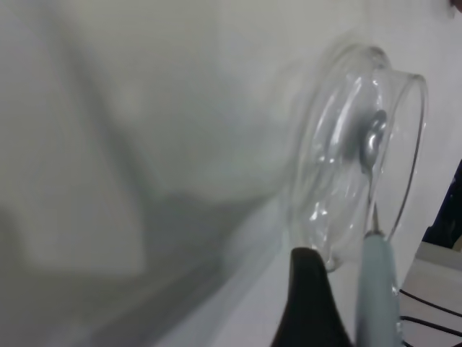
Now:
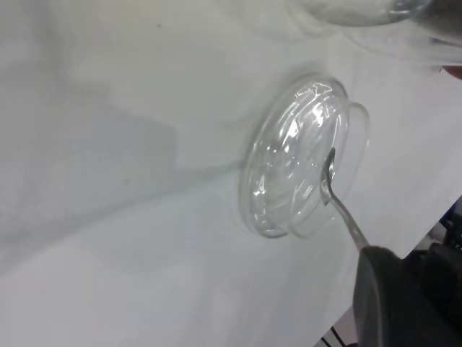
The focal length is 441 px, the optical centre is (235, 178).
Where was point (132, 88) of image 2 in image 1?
[156, 97]
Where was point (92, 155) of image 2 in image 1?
[117, 216]
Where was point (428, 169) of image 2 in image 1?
[445, 126]
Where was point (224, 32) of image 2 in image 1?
out of view
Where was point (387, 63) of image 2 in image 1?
[413, 12]
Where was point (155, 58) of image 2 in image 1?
[181, 42]
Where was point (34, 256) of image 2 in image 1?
out of view
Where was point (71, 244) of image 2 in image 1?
out of view
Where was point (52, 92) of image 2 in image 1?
[35, 129]
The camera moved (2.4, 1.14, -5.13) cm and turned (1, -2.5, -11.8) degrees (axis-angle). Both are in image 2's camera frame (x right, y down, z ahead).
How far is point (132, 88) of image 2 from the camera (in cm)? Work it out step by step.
Same point in image 1: (156, 97)
Lens distortion: small
Without the rotation = (156, 97) rotated by (-1, 2.5, 11.8) degrees = (193, 93)
Disparity in x = 193 − 132 = 61 px
Pixels from centre = 193 − 235 = -42 px
Depth = (focal length × move right − pixels from centre × move ahead) / disparity = (441 × 2.4 − (-42) × (-5.13)) / 61 = (1058.4 − 215.46) / 61 = 842.94 / 61 = 13.8 cm
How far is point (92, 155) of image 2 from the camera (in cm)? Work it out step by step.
Same point in image 1: (117, 216)
Lens distortion: small
Without the rotation = (117, 216) rotated by (-1, 2.5, 11.8) degrees = (131, 201)
Disparity in y = 201 − 155 = 46 px
Pixels from centre = 201 − 178 = 23 px
Depth = (focal length × move down − pixels from centre × move ahead) / disparity = (441 × 1.14 − 23 × (-5.13)) / 46 = (502.74 − (-117.99)) / 46 = 620.73 / 46 = 13.5 cm
